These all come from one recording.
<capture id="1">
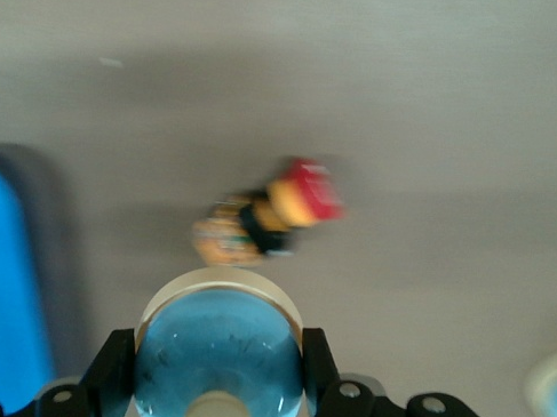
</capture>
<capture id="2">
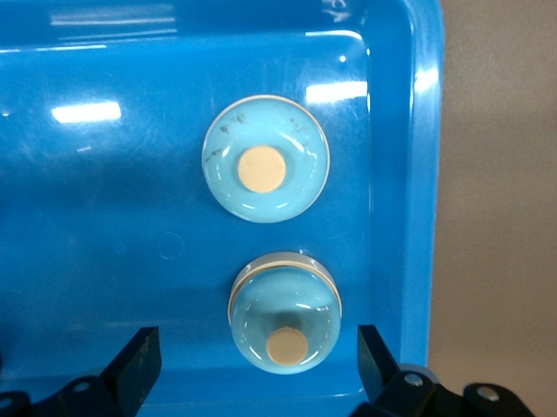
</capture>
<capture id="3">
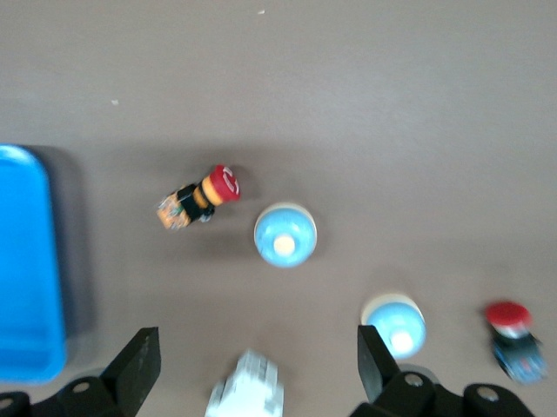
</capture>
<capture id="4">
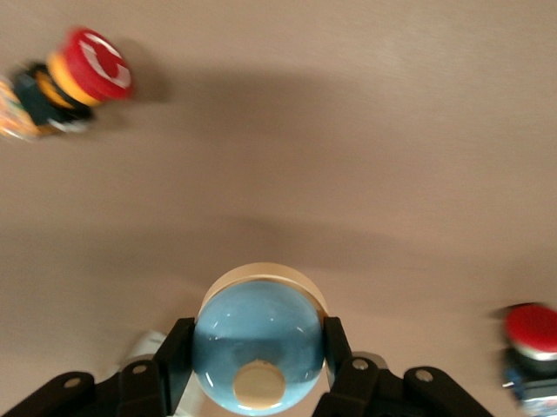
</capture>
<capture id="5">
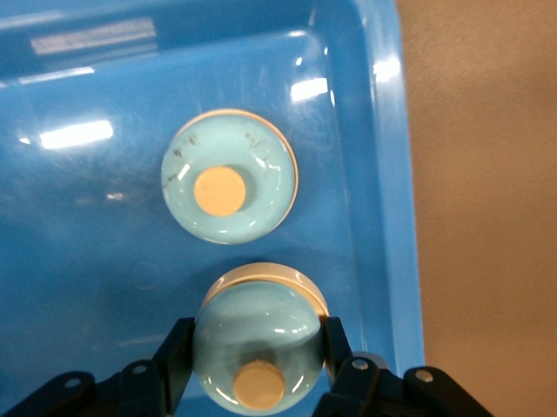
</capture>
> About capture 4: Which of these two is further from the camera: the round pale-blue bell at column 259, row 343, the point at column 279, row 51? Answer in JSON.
{"estimate": "point at column 279, row 51"}
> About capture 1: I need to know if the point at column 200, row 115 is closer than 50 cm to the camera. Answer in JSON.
{"estimate": true}
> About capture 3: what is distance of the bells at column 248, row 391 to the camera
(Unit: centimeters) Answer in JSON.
{"estimate_cm": 35.9}
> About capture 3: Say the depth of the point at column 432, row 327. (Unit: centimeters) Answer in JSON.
{"estimate_cm": 36.7}
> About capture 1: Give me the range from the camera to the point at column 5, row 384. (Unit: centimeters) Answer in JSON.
{"estimate_cm": 32.9}
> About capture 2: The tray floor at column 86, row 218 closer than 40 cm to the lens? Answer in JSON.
{"estimate": true}
